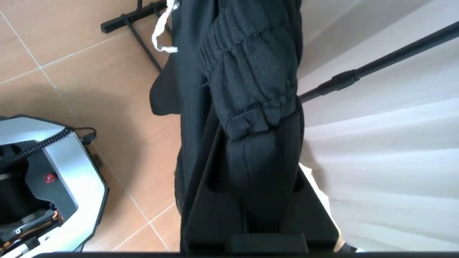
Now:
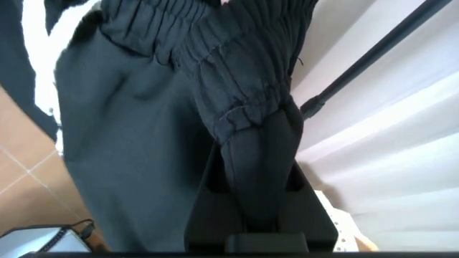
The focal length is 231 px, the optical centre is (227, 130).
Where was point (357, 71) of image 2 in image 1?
[408, 53]
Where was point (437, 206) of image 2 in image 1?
[412, 211]
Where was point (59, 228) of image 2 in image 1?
[63, 127]
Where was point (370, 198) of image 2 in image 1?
[353, 188]
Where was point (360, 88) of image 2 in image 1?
[390, 80]
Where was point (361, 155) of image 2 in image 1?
[362, 146]
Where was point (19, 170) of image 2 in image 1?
[31, 63]
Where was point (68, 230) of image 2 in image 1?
[72, 131]
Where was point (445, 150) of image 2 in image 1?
[446, 163]
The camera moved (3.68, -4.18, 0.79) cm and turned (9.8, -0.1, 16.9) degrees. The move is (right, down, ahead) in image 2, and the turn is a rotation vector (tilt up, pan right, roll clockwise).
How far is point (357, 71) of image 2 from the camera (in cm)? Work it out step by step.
Match in image 1: (408, 53)
Lens distortion: too large to triangulate
Estimated depth ≈ 37.5 cm
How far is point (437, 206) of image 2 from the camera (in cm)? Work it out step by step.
Match in image 1: (412, 211)
Lens distortion: too large to triangulate
Estimated depth ≈ 83.2 cm
